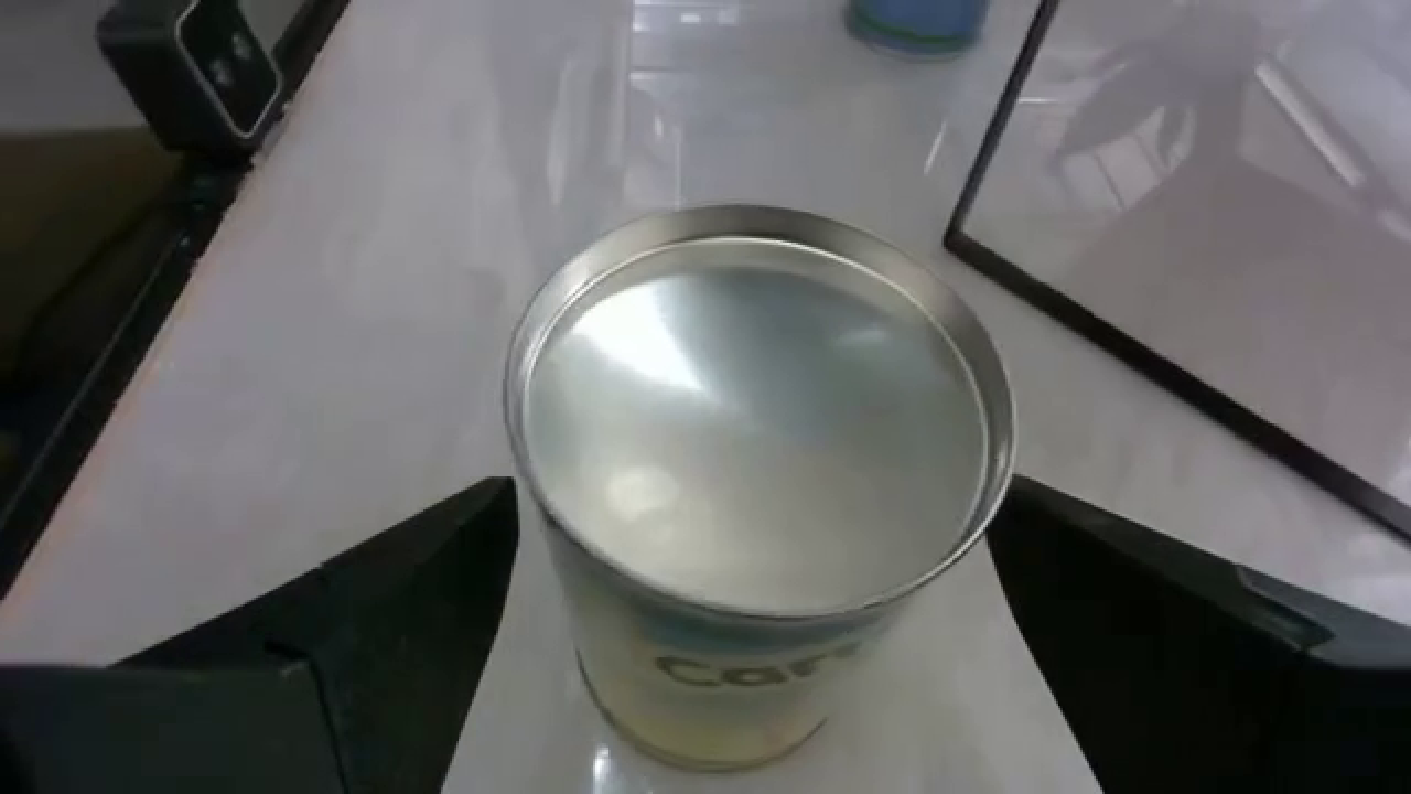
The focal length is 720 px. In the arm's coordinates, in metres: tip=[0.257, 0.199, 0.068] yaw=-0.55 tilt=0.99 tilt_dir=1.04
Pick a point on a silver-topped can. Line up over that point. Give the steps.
Silver-topped can: at (759, 497)
Spot straight below the gripper: (768, 520)
Gap right in the picture: about -0.002 m
Gap up in the picture: about -0.002 m
Picture right, in the arm's axes = (cos(yaw), sin(yaw)) = (cos(-0.55), sin(-0.55)) = (0.853, -0.523)
Picture up, in the arm's axes = (-sin(yaw), cos(yaw)) = (0.523, 0.853)
Move = gap right * picture right + gap up * picture up = -0.002 * (0.853, -0.523) + (-0.002) * (0.523, 0.853) = (-0.003, -0.001) m
New position = tip + move = (0.257, 0.199) + (-0.003, -0.001) = (0.254, 0.198) m
Length of the move = sqrt((-0.003)^2 + (-0.001)^2) = 0.003 m
Already lined up (within 0.02 m)? 0.003 < 0.02, so yes
